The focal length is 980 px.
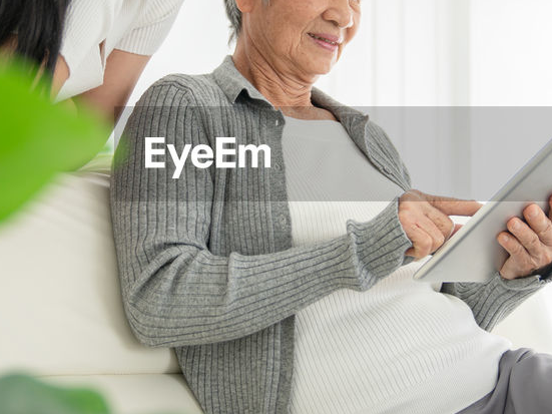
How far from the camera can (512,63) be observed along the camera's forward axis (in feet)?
13.2

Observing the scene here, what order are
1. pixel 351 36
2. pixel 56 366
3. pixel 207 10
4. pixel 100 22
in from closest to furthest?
1. pixel 56 366
2. pixel 100 22
3. pixel 351 36
4. pixel 207 10

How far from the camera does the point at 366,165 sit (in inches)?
61.1

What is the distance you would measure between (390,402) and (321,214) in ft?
1.01

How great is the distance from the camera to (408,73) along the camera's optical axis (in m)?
3.50

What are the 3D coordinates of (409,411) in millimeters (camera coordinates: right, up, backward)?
(162, -247, -1204)

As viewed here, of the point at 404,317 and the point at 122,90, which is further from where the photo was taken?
the point at 122,90

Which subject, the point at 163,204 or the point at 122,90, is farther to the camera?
the point at 122,90

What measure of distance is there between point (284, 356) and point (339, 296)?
0.37 ft

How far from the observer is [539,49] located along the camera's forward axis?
421 centimetres

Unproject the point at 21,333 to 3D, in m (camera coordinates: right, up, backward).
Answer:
(-0.29, -0.14, -1.12)

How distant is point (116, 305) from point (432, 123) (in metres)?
2.55

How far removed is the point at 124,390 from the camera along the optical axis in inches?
48.2

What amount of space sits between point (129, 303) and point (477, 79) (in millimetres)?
2791

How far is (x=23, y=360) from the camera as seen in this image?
1.12 m

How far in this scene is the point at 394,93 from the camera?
3.40 metres

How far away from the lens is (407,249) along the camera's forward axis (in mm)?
1188

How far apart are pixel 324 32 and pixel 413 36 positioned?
6.52 feet

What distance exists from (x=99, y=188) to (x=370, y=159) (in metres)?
0.46

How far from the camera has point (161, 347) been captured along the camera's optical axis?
1.29 m

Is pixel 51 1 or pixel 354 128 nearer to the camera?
pixel 51 1

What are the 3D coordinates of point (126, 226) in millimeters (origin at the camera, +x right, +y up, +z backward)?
(-188, -23, -1249)

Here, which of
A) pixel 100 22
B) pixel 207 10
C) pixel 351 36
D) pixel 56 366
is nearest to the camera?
pixel 56 366
